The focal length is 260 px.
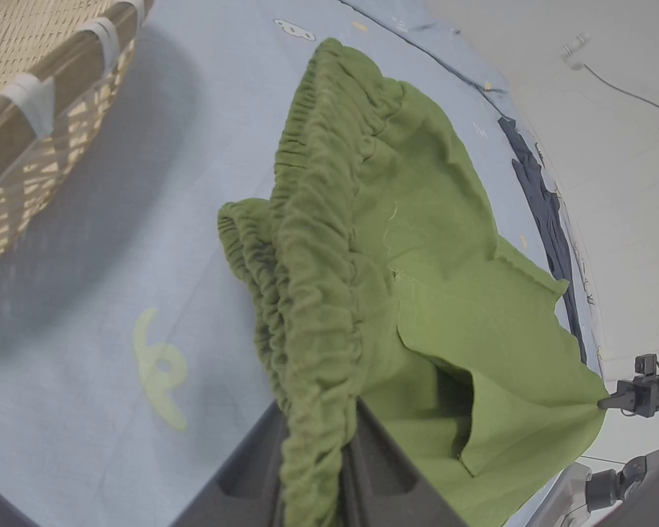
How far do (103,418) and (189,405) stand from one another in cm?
3.9

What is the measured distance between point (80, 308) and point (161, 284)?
3.9 cm

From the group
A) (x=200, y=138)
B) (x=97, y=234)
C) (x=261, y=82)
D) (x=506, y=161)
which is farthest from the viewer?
(x=506, y=161)

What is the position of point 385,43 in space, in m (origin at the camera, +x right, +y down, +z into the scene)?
(0.103, -0.388, 0.361)

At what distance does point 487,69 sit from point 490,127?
0.298 m

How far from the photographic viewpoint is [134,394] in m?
0.081

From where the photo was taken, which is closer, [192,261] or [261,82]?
[192,261]

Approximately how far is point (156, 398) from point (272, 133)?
16.9cm

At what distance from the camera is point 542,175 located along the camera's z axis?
0.659 m

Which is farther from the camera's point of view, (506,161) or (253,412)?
(506,161)

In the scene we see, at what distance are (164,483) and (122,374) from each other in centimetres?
5.2

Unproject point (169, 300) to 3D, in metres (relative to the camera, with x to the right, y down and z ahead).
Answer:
(-0.072, 0.017, 0.101)

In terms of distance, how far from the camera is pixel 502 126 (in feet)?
2.048

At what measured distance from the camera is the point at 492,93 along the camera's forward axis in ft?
2.088

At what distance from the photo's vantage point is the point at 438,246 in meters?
0.184

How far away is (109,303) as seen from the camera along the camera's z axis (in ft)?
0.284

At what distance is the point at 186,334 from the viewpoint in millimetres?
101

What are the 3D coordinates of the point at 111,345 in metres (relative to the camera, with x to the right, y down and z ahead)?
(-0.091, 0.035, 0.082)

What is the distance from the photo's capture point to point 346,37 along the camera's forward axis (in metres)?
0.287

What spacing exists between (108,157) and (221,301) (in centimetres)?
10.0

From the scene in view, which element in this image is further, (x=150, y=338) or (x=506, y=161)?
(x=506, y=161)

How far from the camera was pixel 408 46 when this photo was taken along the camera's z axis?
43.1cm

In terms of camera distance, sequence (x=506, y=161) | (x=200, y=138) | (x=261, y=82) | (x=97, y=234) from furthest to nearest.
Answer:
(x=506, y=161) → (x=261, y=82) → (x=200, y=138) → (x=97, y=234)
